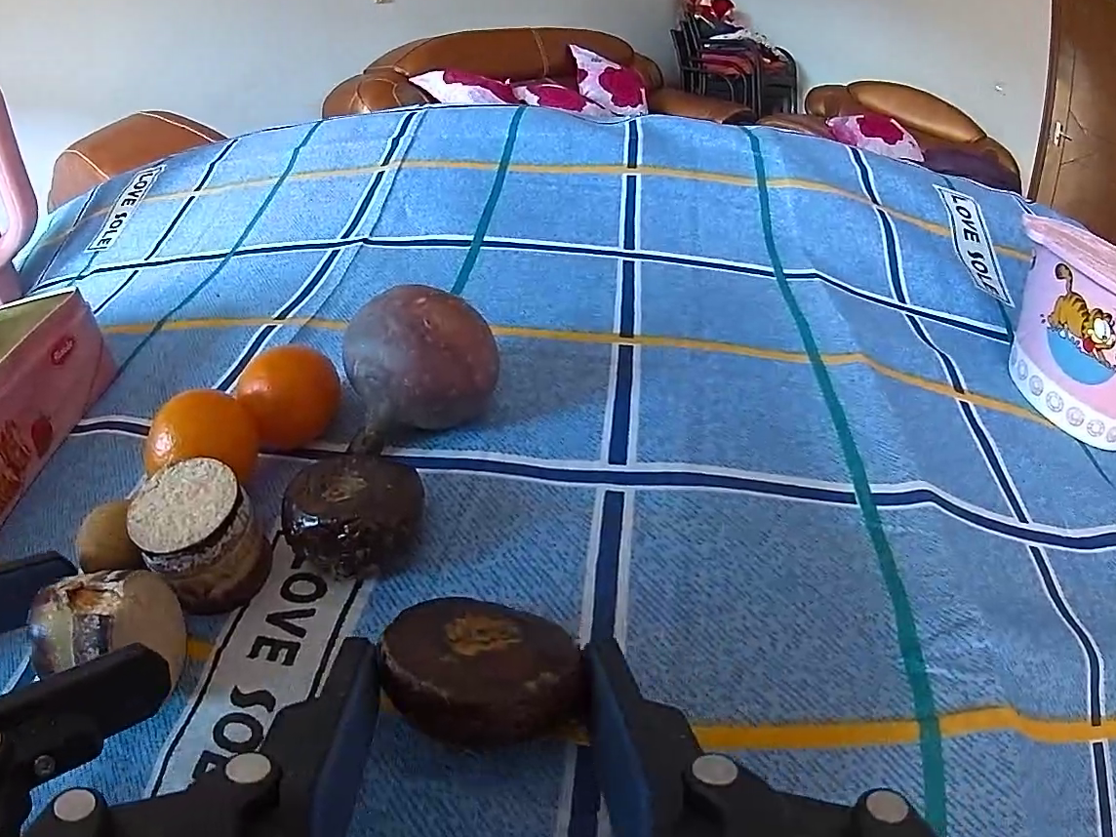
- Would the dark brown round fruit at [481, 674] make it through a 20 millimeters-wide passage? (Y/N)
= N
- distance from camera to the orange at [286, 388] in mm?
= 180
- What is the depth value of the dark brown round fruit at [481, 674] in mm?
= 106
